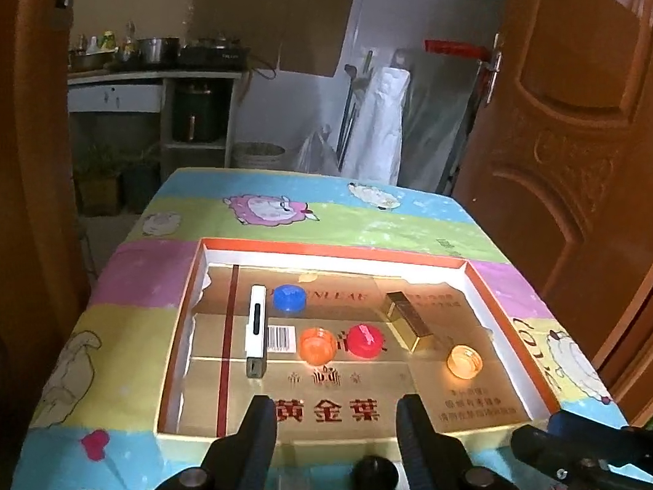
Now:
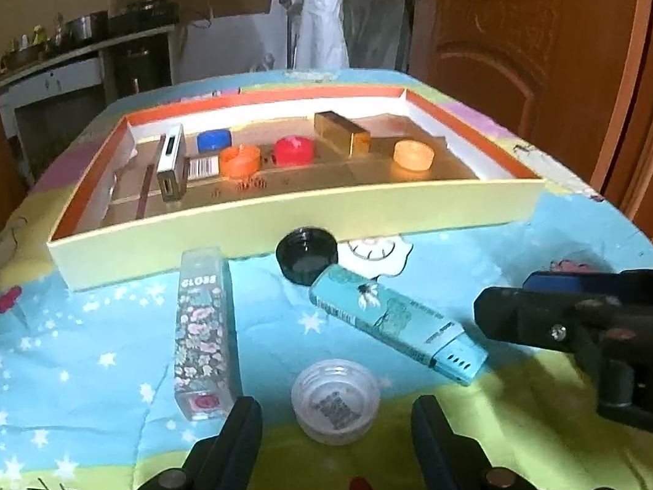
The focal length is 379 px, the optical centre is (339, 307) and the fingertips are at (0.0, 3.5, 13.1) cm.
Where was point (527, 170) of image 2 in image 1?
[554, 394]
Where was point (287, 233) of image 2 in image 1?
[360, 459]
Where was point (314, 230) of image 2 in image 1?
[382, 462]
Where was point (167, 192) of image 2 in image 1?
[252, 371]
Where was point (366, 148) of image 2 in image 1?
[426, 347]
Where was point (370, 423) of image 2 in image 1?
out of view
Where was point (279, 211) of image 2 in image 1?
[357, 449]
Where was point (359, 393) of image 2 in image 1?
out of view
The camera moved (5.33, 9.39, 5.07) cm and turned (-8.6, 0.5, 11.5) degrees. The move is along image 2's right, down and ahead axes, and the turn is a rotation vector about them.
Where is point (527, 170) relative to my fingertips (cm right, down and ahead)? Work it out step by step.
In image 1: (554, 394)
Lens distortion: too large to triangulate
Depth by eye: about 22.8 cm
Right of the camera: about 13.0 cm
Down from the camera: about -9.5 cm
Offset = (right, down, depth) - fingertips = (13.0, -9.5, 22.8) - (0.0, 3.5, 13.1) = (13.0, -13.0, 9.7) cm
Between the fingers? no
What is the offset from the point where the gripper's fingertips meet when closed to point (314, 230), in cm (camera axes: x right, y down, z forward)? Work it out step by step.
In image 1: (382, 462)
Lens distortion: too large to triangulate
Depth by eye: about 18.4 cm
Right of the camera = (x - centre x) * depth / focal length = (314 - 339) * 18.4 / 379 = -1.2 cm
Down from the camera = (y - centre y) * depth / focal length = (230 - 307) * 18.4 / 379 = -3.7 cm
Offset = (right, down, depth) - fingertips = (-1.2, -3.7, 18.4) - (0.0, 3.5, 13.1) = (-1.2, -7.2, 5.3) cm
Between the fingers? no
